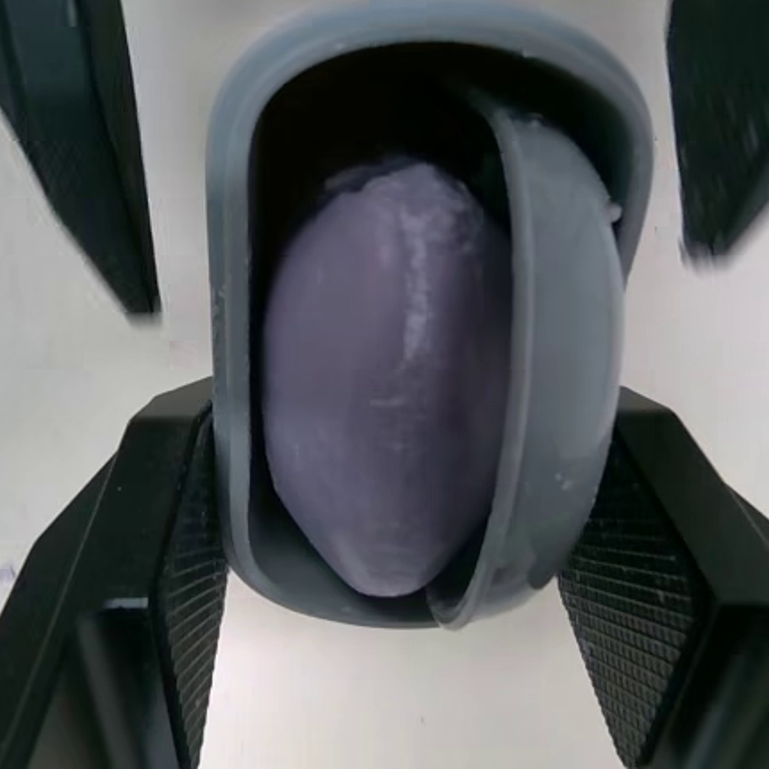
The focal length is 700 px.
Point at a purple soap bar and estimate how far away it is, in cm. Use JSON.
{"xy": [389, 300], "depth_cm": 5.6}
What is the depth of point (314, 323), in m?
0.061
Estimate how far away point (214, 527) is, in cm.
7.3
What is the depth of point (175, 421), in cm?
7.0
